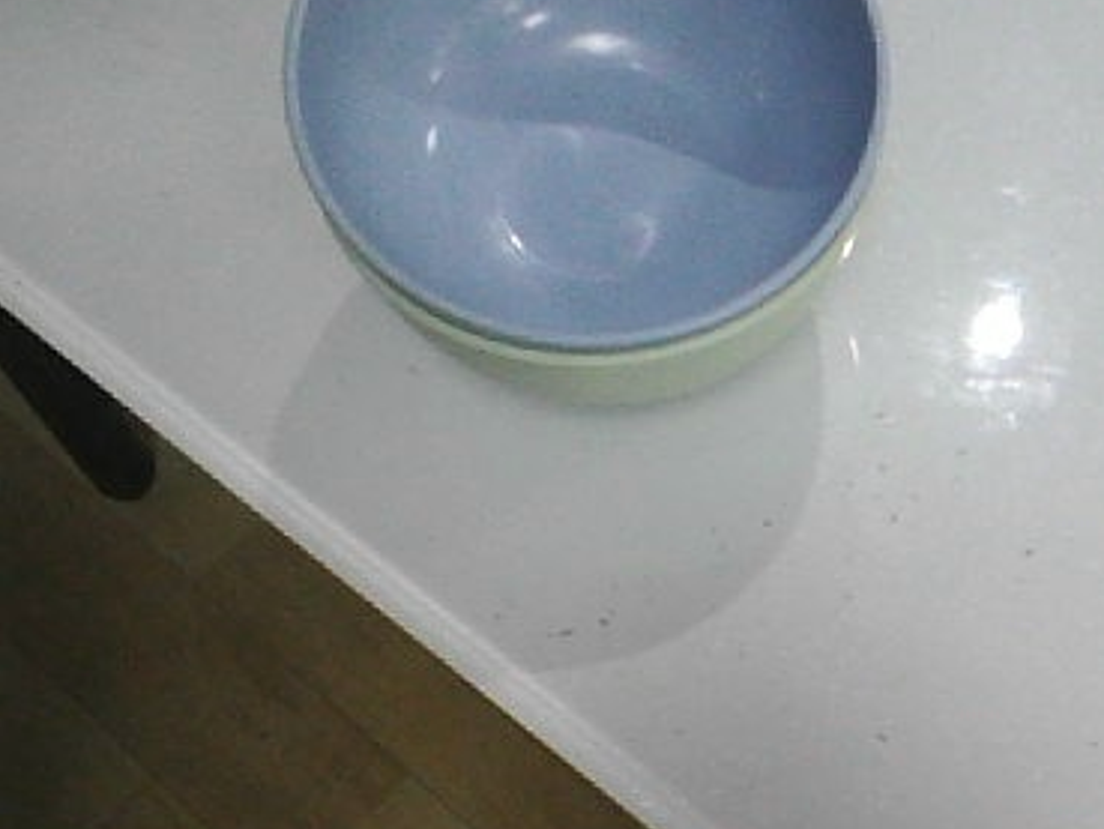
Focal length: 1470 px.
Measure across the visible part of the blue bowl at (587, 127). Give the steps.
Actual size: about 13.1 cm
Edge pixels: (291, 128), (878, 128)
Apparent size = 878 - 291 = 587 px
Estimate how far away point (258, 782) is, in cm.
114.6
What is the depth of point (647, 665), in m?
0.358
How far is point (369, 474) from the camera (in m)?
0.378
